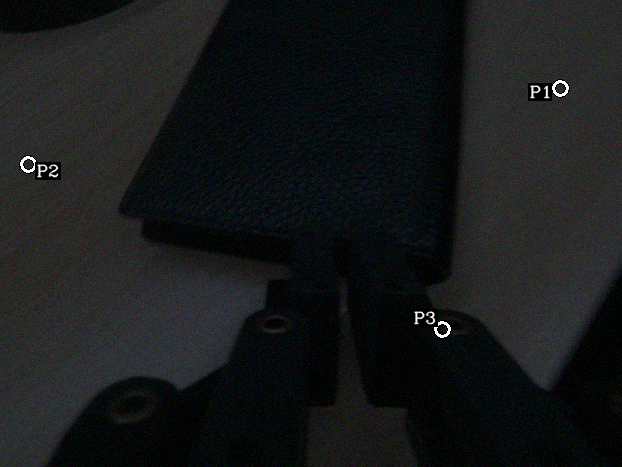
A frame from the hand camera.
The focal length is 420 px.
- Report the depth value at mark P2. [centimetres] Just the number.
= 15.7
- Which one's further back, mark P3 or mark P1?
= mark P1
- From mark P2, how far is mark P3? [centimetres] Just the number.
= 16.3
